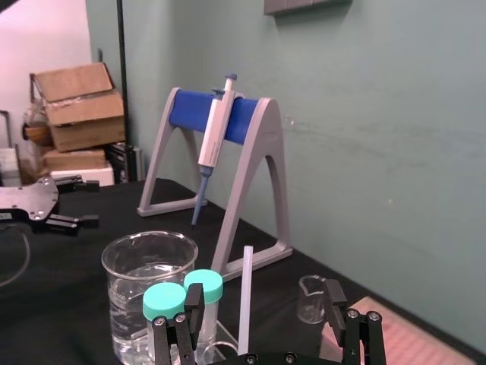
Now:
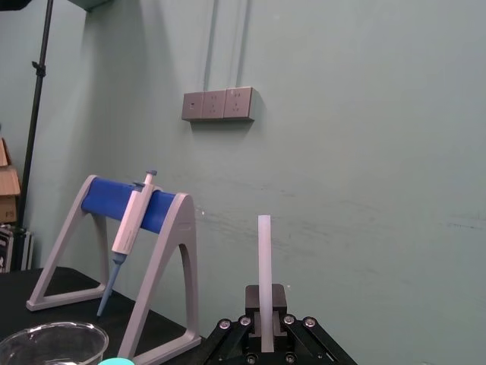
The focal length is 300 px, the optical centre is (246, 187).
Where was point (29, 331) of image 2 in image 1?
[130, 237]
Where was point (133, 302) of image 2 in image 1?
[223, 213]
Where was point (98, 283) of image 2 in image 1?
[194, 193]
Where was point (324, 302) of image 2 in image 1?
[433, 220]
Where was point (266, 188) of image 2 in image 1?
[366, 88]
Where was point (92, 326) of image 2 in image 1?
[182, 236]
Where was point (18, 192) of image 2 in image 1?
[123, 113]
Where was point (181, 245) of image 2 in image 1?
[267, 156]
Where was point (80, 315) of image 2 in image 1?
[181, 222]
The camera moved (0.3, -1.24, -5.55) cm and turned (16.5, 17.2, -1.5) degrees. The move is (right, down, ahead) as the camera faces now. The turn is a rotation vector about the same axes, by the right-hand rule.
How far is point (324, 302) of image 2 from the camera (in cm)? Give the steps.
Same point in image 1: (433, 220)
Lens distortion: small
Without the rotation = (433, 220) rotated by (-16.5, -17.2, 1.5) degrees = (331, 307)
Shift in x = 331 - 324 = 7 px, too small to triangulate
Depth ≈ 70.9 cm
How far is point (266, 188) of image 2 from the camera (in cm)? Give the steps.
Same point in image 1: (366, 88)
Lens distortion: small
Without the rotation = (366, 88) rotated by (-16.5, -17.2, 1.5) degrees = (268, 183)
Shift in y = 183 - 188 = -5 px, too small to triangulate
Depth ≈ 82.0 cm
